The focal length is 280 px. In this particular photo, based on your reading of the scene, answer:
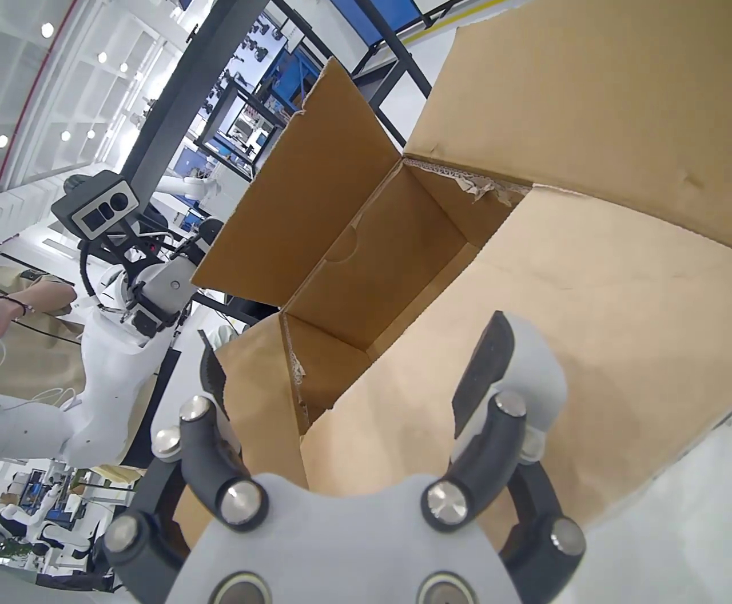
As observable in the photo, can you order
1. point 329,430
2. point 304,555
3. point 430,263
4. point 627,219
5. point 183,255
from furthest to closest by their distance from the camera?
point 430,263 → point 183,255 → point 329,430 → point 627,219 → point 304,555

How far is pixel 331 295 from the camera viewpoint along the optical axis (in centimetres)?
34.7

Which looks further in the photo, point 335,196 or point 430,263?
point 430,263

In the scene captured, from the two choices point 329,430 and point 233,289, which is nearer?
point 329,430

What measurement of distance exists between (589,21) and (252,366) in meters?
0.367

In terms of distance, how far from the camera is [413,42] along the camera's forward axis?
103.15 inches

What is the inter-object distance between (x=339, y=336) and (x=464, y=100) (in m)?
0.292

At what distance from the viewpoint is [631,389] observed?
9.2 cm

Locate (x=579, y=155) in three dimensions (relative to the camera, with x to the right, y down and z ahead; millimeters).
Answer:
(109, -75, 133)

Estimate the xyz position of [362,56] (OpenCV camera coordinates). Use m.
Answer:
(-0.021, -3.162, 3.366)

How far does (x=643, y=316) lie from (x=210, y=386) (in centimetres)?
15.2

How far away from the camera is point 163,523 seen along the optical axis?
6.8cm

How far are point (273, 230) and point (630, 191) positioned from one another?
0.906ft

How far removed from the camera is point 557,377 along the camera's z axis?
73 mm

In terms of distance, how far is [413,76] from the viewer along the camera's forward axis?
637mm

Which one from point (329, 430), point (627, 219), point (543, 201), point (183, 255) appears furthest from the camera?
point (183, 255)

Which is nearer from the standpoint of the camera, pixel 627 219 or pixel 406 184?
pixel 627 219

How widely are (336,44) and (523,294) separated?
14.593ft

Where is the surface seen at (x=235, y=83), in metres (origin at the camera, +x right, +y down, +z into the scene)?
(-0.610, -1.040, 1.238)

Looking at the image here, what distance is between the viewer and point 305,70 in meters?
3.134

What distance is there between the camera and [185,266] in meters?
0.284

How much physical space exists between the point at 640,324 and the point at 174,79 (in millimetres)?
774

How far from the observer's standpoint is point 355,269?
34.0 centimetres
